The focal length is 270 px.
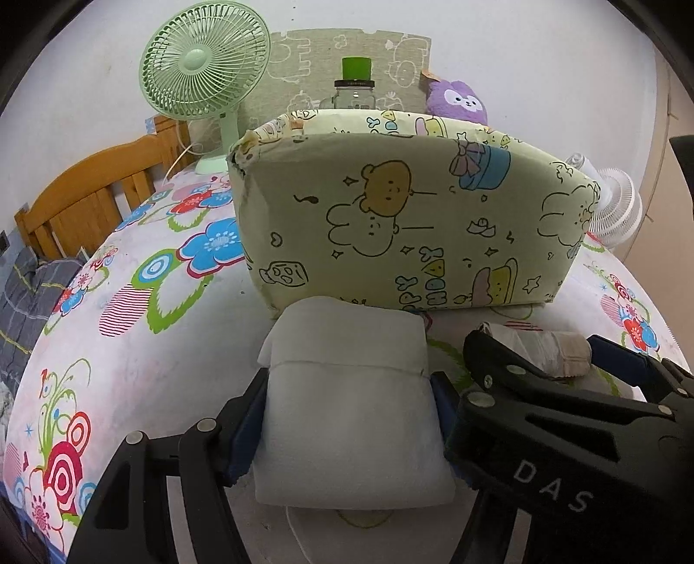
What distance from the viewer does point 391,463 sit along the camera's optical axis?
7.7cm

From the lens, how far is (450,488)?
0.07m

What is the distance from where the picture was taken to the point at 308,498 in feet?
0.23

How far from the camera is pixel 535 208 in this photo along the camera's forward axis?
0.327 ft

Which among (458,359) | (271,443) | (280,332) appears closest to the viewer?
(271,443)

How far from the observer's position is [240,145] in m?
0.08

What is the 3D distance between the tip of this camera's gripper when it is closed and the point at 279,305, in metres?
0.05

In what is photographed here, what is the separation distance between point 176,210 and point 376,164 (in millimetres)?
315

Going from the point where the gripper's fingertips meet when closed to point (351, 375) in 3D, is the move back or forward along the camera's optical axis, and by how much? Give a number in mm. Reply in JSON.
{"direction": "back", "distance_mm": 33}

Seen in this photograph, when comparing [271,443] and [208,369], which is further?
[208,369]

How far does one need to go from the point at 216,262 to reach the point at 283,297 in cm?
9.9

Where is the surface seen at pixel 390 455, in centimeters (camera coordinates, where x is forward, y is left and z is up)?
(7.9, -1.4, -5.1)

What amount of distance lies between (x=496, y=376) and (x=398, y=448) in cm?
4.2

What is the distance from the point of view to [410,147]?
0.08 metres

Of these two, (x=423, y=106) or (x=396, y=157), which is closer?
(x=396, y=157)

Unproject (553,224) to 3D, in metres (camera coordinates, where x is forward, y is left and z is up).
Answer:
(0.105, -0.106, 0.041)

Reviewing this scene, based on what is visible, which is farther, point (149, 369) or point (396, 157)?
point (149, 369)

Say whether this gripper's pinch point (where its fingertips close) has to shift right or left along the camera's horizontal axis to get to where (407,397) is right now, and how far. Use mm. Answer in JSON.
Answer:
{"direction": "right", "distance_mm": 22}

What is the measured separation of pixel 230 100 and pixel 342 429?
45.1 centimetres

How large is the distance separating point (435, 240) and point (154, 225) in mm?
316

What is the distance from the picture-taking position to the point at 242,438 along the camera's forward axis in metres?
0.07

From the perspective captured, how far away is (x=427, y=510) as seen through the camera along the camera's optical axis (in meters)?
0.08

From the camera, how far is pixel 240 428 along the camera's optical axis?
7.1cm

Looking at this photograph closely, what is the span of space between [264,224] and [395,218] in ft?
0.17

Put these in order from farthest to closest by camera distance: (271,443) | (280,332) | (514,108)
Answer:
(514,108) > (280,332) > (271,443)

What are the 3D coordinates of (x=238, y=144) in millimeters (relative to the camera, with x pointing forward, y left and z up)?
(77, 39, 56)

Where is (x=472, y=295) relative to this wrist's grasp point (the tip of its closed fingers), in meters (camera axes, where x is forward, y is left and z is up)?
(0.011, -0.070, 0.039)
